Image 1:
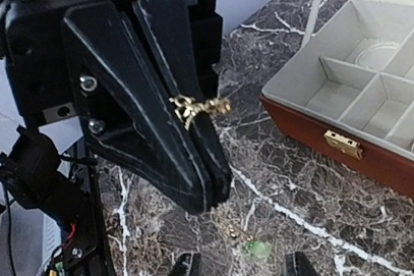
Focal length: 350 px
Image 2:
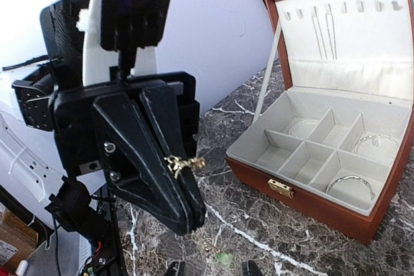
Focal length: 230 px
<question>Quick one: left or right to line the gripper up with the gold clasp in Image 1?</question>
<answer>right</answer>
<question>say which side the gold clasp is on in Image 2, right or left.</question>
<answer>right</answer>
